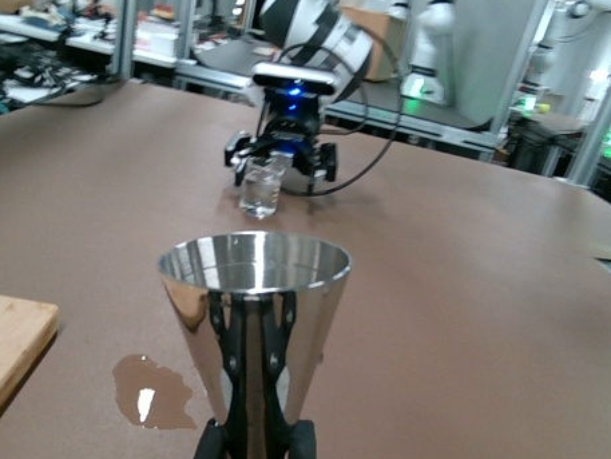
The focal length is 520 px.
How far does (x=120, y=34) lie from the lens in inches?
47.71

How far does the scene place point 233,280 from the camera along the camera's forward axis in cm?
14.4

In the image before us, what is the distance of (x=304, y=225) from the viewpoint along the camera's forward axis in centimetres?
64.5

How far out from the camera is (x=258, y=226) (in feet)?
1.991

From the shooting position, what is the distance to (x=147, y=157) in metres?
0.754

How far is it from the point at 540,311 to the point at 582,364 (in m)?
0.099

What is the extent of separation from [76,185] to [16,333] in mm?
321

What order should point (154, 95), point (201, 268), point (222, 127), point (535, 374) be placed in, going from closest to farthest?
point (201, 268) → point (535, 374) → point (222, 127) → point (154, 95)

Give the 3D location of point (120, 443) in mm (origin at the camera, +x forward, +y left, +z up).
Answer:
(274, 101, -117)

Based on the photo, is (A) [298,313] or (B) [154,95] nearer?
(A) [298,313]

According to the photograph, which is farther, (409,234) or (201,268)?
(409,234)

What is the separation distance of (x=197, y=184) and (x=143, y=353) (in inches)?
14.95

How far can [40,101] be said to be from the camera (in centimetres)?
90.7

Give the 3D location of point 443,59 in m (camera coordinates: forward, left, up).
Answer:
(2.575, -0.669, 0.825)

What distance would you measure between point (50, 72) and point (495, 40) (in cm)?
182.8

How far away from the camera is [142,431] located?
28.5cm

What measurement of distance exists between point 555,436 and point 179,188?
49.6 centimetres

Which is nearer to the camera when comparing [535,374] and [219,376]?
[219,376]

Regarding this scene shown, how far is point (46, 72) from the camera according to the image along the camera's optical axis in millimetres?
1058

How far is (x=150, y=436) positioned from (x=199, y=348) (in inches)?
7.93

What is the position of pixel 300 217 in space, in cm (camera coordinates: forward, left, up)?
(66.7, 0.7, 1.5)

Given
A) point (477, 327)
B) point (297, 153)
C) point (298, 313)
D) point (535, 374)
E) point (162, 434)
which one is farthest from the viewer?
point (297, 153)

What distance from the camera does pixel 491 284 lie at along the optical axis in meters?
0.609
